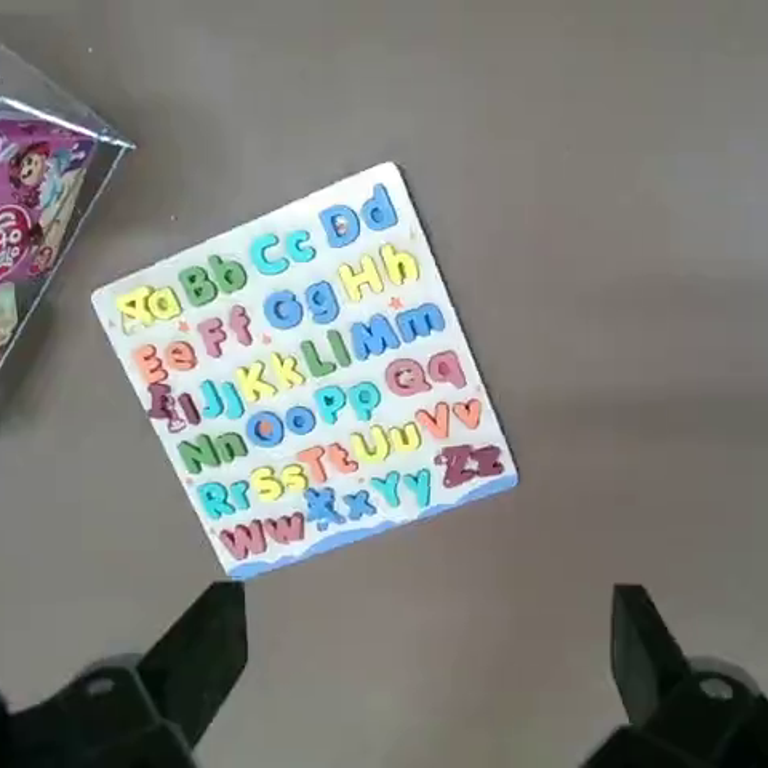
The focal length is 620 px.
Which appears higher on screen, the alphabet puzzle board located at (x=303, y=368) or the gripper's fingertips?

The alphabet puzzle board located at (x=303, y=368)

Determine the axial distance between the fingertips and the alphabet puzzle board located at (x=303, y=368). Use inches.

Around 15.8 inches

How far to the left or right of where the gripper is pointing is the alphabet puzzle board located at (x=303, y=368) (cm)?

Left 14.3 centimeters

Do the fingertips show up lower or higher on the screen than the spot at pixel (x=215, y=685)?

Higher

